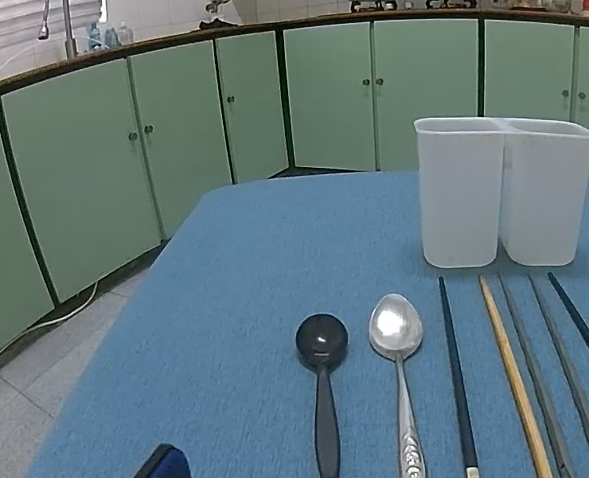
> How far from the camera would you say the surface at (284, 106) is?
2.35 m
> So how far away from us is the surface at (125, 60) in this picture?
1.53 m
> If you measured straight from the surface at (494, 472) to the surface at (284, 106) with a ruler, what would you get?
2.27 m
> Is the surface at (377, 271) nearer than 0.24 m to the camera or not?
no
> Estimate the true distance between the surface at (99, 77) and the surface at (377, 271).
1.38 m
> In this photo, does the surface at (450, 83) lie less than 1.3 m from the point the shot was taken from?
no
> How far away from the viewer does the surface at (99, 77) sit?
1.46 m
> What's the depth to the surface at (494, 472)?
0.21 m
